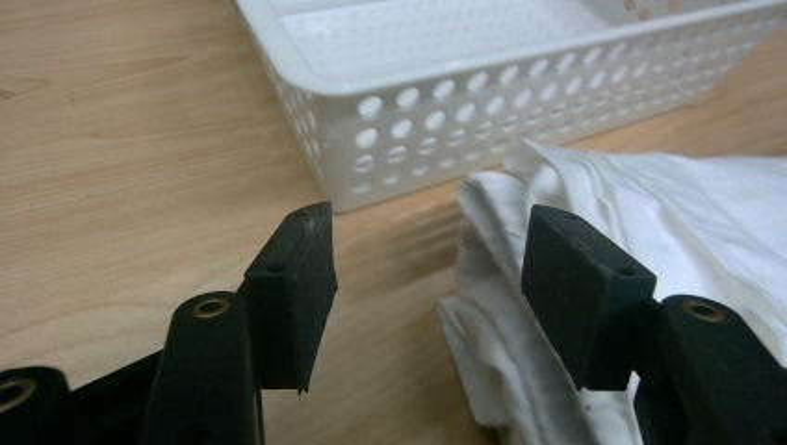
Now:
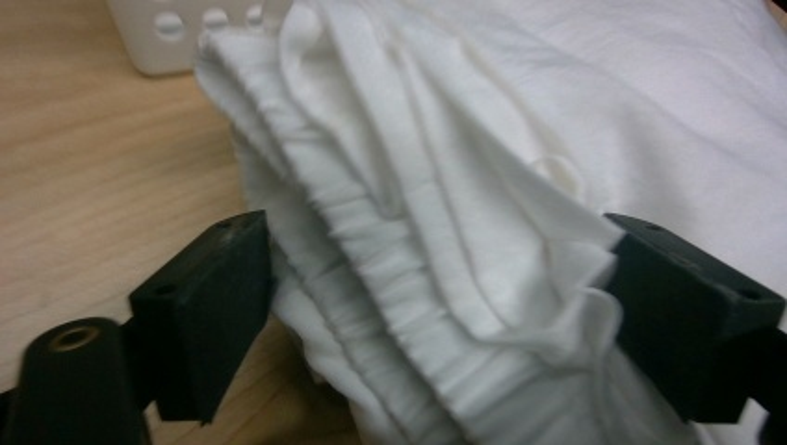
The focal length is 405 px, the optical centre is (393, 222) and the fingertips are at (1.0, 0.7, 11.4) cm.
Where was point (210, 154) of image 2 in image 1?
[389, 278]
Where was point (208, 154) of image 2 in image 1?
[388, 278]
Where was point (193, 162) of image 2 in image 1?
[379, 284]
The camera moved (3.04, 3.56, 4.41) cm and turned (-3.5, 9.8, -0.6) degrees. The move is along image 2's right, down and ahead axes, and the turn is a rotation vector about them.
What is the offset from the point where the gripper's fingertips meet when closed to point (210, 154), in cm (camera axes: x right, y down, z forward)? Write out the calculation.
In image 1: (389, 278)
Lens distortion: small
Corrected for the turn = (389, 278) rotated by (3.5, -9.8, 0.6) degrees = (319, 253)
Disparity in x = 319 - 210 = 109 px
Pixels from centre = 319 - 393 = -74 px
Depth = (focal length * move right - pixels from centre * move ahead) / disparity = (405 * 3.04 - (-74) * 4.41) / 109 = (1231.2 - (-326.34)) / 109 = 1557.54 / 109 = 14.3 cm
Right of the camera = (x - centre x) * depth / focal length = (210 - 393) * 14.3 / 405 = -6.5 cm
Down from the camera = (y - centre y) * depth / focal length = (154 - 222) * 14.3 / 405 = -2.4 cm
From the fingertips = (right, down, depth) - fingertips = (-6.5, -2.4, 14.3) - (1.0, 0.7, 11.4) = (-7.5, -3.1, 2.9) cm
Between the fingers? no
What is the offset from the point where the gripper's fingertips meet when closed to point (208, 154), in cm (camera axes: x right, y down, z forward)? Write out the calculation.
In image 1: (388, 278)
Lens distortion: small
Corrected for the turn = (388, 278) rotated by (3.5, -9.8, 0.6) degrees = (318, 253)
Disparity in x = 318 - 208 = 110 px
Pixels from centre = 318 - 393 = -75 px
Depth = (focal length * move right - pixels from centre * move ahead) / disparity = (405 * 3.04 - (-75) * 4.41) / 110 = (1231.2 - (-330.75)) / 110 = 1561.95 / 110 = 14.2 cm
Right of the camera = (x - centre x) * depth / focal length = (208 - 393) * 14.2 / 405 = -6.5 cm
Down from the camera = (y - centre y) * depth / focal length = (154 - 222) * 14.2 / 405 = -2.4 cm
From the fingertips = (right, down, depth) - fingertips = (-6.5, -2.4, 14.2) - (1.0, 0.7, 11.4) = (-7.5, -3.1, 2.8) cm
Between the fingers? no
